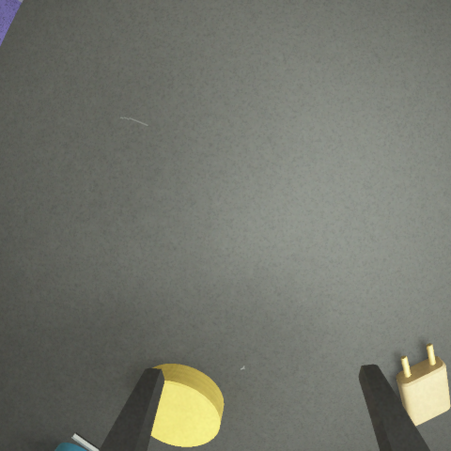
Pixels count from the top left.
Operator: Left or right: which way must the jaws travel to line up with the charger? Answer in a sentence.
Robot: The answer is right.
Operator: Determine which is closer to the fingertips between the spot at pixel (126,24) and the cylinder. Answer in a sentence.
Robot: The cylinder, it's closer.
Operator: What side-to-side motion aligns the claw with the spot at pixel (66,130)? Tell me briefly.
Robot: Close to 123 mm left.
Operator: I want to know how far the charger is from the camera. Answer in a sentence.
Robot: I'd estimate 171 mm.
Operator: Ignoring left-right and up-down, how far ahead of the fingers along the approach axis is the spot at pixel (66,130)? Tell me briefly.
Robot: Looks like 108 mm.
